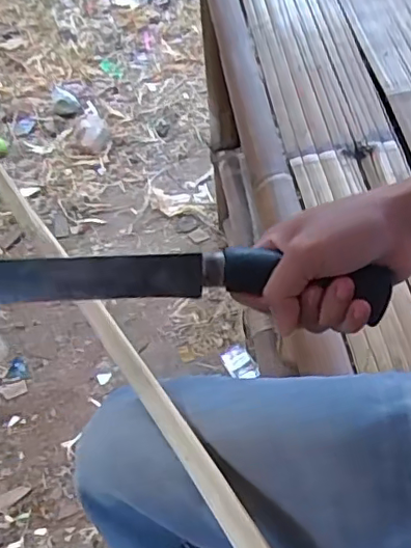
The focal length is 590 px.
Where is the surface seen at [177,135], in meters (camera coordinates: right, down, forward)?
(-0.075, -0.398, 1.865)

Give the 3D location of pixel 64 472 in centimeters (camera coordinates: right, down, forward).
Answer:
(-29.8, 42.6, 122.3)

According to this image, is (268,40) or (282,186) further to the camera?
(268,40)

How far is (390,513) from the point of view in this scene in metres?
0.368

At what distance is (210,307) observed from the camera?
1442 mm

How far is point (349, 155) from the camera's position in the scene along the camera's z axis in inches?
29.68

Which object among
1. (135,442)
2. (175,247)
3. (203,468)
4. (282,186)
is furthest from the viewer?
(175,247)

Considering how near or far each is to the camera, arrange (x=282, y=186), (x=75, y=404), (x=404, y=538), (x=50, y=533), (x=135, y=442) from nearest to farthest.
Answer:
(x=404, y=538), (x=135, y=442), (x=282, y=186), (x=50, y=533), (x=75, y=404)

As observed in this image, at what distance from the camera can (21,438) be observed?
4.246 ft

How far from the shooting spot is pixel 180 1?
2341 mm

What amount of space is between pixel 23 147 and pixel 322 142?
1.345 meters

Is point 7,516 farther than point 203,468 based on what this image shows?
Yes

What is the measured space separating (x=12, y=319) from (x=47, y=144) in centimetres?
64.0

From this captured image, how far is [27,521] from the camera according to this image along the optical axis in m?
1.160

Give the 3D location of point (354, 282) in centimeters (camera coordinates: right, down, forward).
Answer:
(9.0, 0.7, 35.0)

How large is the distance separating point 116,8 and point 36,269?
219.7cm

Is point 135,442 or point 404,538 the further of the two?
point 135,442

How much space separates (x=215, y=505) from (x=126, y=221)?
1.351 metres

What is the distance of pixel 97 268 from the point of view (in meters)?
0.376

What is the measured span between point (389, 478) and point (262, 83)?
638 mm

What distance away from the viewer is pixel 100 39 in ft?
7.267

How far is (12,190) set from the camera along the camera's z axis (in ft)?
2.133

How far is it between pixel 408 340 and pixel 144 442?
274mm
